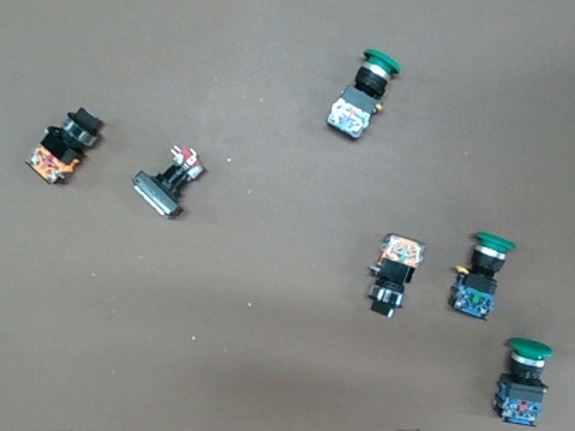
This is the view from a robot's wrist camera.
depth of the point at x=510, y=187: 53.7 cm
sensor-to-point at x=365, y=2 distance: 53.9 cm
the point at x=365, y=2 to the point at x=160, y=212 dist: 28.2 cm
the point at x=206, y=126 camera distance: 54.6 cm
